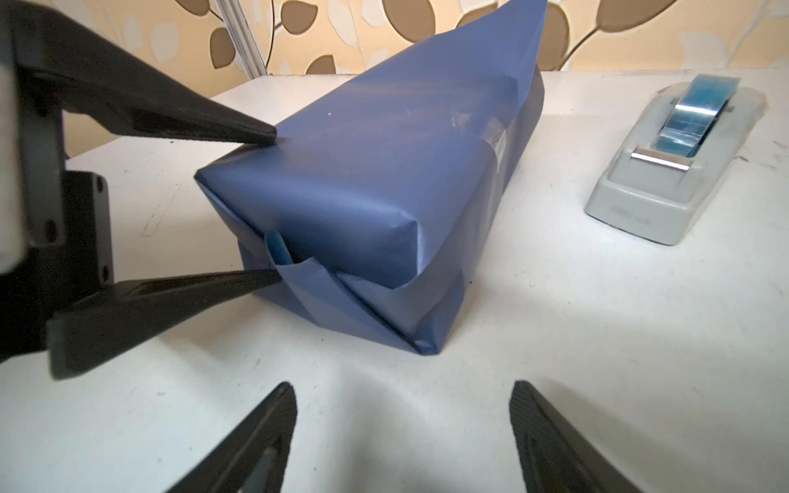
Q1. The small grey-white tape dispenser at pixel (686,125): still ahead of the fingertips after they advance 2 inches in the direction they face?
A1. Yes

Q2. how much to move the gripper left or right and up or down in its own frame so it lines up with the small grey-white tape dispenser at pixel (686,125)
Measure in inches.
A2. Right 6.7 inches; up 2.8 inches

